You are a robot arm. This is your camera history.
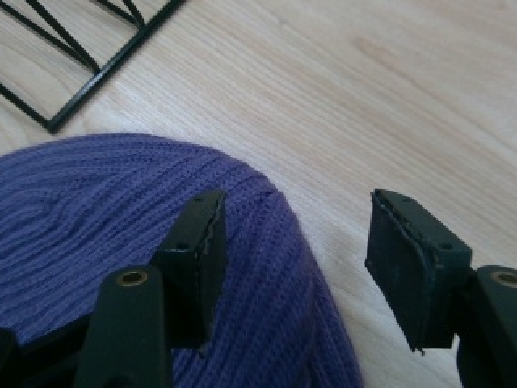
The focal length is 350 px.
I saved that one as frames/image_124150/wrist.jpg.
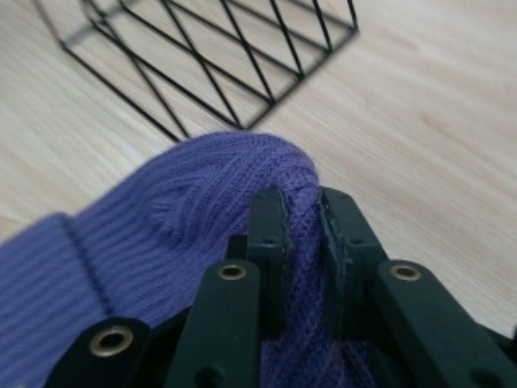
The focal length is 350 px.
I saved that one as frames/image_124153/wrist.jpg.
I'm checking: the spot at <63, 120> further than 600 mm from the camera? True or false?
false
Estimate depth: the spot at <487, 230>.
185 mm
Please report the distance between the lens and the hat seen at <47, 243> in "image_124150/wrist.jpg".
126 mm
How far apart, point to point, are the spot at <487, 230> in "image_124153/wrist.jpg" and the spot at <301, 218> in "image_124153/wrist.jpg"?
137 mm
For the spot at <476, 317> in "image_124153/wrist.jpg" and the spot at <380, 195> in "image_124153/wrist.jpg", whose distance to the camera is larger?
the spot at <380, 195> in "image_124153/wrist.jpg"
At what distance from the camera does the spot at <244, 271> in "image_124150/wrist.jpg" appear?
109 mm
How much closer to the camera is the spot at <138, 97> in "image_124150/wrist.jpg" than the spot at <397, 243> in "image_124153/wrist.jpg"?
28 mm
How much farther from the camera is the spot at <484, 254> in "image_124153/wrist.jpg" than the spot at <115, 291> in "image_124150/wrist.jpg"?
116 mm
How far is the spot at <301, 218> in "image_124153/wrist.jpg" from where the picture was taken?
105 mm
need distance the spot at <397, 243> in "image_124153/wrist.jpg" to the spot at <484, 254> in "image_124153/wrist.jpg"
44 mm
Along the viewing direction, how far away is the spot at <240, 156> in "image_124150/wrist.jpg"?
149 mm
